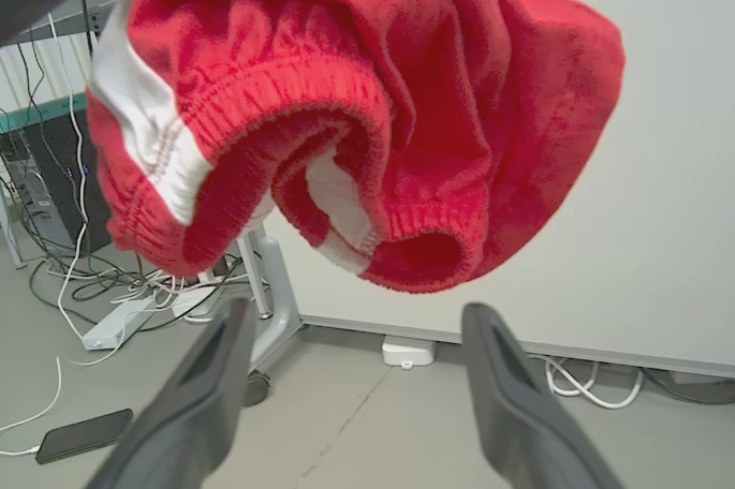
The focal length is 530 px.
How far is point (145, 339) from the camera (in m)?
1.246
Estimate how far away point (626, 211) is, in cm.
66.1
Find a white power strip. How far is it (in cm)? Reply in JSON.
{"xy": [132, 313], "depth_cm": 132.4}
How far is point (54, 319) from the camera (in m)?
1.422
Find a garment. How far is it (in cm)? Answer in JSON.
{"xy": [337, 75], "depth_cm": 11.5}
